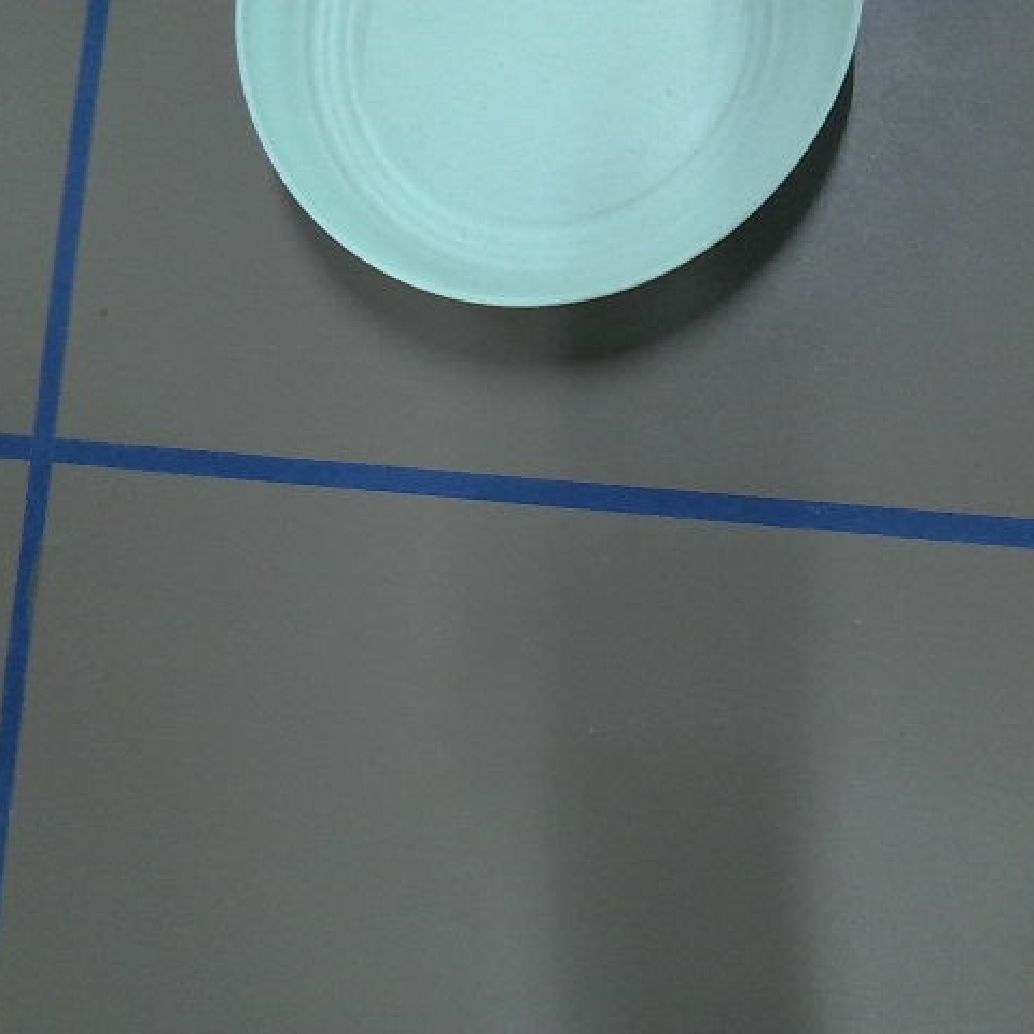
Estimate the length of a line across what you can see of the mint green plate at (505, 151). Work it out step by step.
Physical span ≈ 19.6 cm
Edges: (268, 152), (802, 152)
Apparent span = 802 − 268 = 534 px
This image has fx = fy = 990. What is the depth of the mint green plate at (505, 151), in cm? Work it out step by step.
Distance = focal length × physical span ÷ apparent span = 990 × 19.6 ÷ 534 = 36.3 cm
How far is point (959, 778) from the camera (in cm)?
35.2
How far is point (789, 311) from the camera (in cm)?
36.7
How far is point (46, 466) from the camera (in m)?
0.416
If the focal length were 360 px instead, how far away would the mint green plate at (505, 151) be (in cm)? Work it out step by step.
Distance = focal length × physical span ÷ apparent span = 360 × 19.6 ÷ 534 = 13.2 cm
